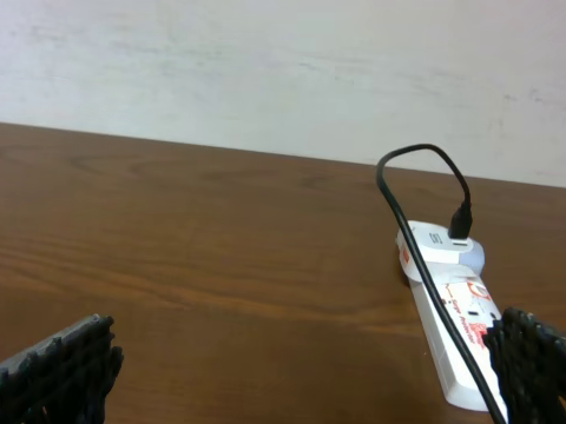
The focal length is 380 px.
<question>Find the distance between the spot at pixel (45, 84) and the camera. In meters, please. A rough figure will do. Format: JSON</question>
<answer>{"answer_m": 0.59}</answer>
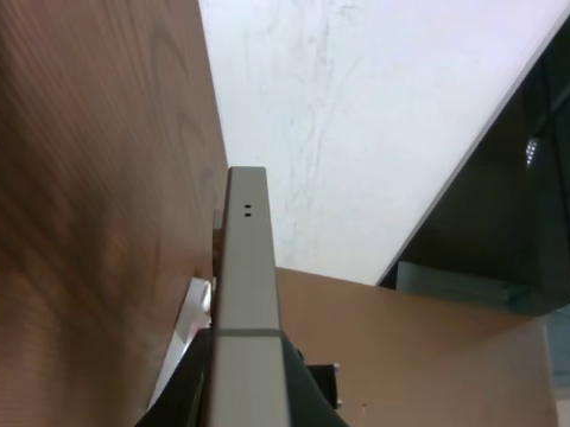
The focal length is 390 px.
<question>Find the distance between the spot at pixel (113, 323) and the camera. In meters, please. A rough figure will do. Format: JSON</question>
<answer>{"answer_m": 0.38}</answer>
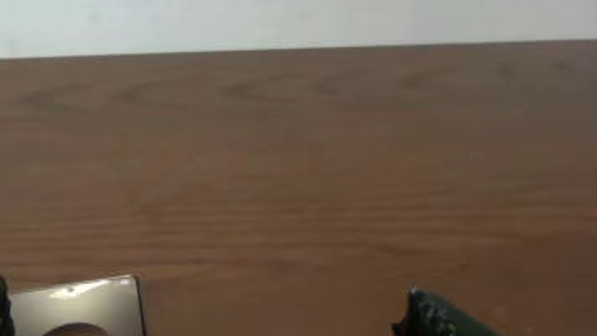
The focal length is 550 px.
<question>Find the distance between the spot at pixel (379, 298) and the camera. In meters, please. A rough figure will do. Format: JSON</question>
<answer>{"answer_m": 0.35}</answer>
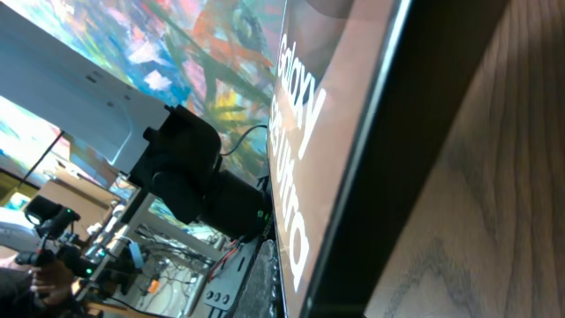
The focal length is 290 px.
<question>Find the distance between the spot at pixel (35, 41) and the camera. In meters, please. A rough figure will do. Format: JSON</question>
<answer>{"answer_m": 0.23}</answer>
